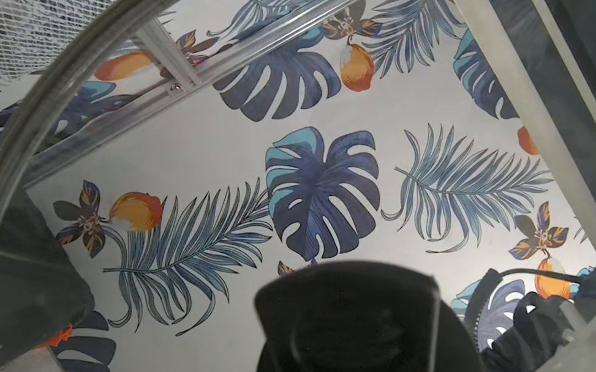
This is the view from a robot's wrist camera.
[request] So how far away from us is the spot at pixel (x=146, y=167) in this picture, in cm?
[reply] 80.7 centimetres
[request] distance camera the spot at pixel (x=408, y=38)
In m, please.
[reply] 0.807 metres
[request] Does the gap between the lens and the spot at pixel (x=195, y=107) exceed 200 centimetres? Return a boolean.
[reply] false
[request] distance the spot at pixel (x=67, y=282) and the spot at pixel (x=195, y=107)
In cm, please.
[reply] 34.2 centimetres
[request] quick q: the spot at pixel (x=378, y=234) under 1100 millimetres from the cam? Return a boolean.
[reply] true
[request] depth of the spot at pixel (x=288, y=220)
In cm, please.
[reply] 78.8 centimetres
